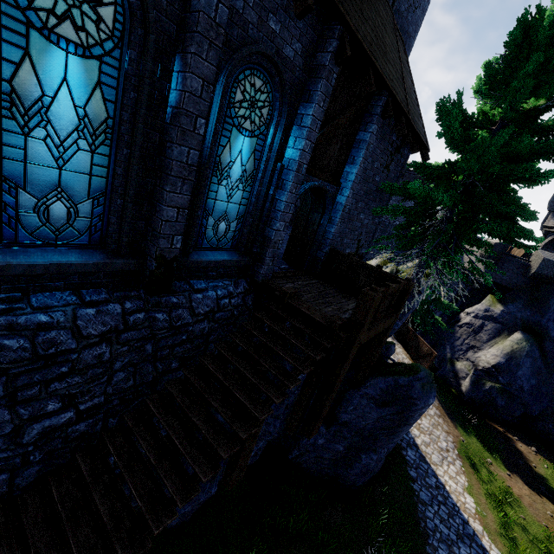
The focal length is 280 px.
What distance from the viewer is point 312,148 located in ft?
21.6

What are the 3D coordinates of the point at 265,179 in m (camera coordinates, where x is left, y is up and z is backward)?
(0.27, 2.27, -6.45)

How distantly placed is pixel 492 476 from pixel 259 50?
68.9 ft

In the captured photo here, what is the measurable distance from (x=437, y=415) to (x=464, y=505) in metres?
5.20

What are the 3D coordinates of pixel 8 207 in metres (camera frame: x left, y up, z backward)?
(3.43, 0.89, -3.53)

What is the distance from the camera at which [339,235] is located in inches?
420

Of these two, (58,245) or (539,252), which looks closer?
(58,245)

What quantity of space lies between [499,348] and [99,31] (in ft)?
88.4

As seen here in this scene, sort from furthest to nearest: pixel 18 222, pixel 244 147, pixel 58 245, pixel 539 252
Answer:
pixel 539 252, pixel 244 147, pixel 58 245, pixel 18 222

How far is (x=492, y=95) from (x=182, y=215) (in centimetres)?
1132

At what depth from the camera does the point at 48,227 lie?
3.93 meters

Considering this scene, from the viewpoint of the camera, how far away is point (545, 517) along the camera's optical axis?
13.2 m

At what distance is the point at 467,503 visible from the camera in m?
12.6

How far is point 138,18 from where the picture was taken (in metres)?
3.61

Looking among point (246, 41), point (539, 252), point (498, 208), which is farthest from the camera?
point (539, 252)

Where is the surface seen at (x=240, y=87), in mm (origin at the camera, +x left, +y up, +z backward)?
(683, 3510, -5141)

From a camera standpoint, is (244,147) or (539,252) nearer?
(244,147)

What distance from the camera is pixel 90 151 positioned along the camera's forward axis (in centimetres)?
390

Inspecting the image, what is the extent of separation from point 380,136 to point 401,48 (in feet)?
12.8

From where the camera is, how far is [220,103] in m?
4.79

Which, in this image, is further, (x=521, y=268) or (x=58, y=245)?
(x=521, y=268)

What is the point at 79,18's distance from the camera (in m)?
3.28

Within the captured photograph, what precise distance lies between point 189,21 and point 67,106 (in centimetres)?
203
